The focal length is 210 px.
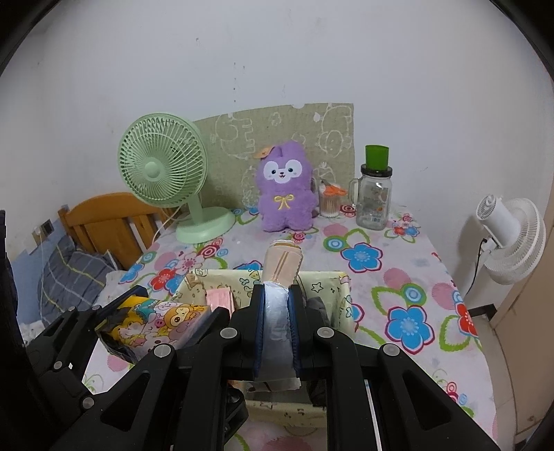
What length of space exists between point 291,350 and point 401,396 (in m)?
0.053

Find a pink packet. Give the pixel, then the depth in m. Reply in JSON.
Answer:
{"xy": [220, 298], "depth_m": 0.258}

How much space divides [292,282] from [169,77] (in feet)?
2.197

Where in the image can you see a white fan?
(509,236)

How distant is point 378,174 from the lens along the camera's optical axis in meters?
0.390

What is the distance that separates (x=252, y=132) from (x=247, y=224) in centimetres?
25.0

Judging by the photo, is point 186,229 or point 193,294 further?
point 186,229

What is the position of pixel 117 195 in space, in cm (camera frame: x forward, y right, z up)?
(65.2, -61.3, 16.3)

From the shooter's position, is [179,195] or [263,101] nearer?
[179,195]

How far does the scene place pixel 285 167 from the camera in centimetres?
48.1

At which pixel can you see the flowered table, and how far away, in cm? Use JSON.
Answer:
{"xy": [398, 278], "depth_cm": 32.8}

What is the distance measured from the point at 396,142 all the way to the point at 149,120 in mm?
592

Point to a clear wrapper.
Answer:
(282, 260)

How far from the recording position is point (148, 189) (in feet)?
1.287

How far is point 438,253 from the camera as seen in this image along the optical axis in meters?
0.619

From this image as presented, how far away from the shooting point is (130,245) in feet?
2.602

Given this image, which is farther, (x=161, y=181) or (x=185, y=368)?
(x=161, y=181)

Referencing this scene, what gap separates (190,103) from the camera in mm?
484

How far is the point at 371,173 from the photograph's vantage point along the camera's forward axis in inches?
15.61

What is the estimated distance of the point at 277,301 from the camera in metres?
0.108

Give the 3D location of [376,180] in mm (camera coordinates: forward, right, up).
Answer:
(405, 213, 120)
